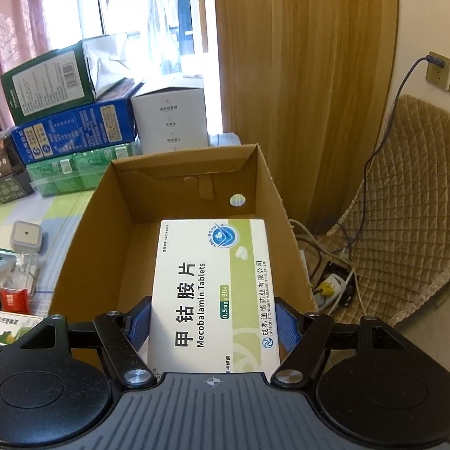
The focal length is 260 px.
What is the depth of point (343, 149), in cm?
68.4
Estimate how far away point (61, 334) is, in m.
0.070
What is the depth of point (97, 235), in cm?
28.4
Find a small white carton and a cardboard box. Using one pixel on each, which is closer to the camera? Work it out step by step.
Small white carton: pixel (213, 316), depth ≈ 12.3 cm
Cardboard box: pixel (168, 105), depth ≈ 40.7 cm
Depths: 12.3 < 40.7
Closer: small white carton
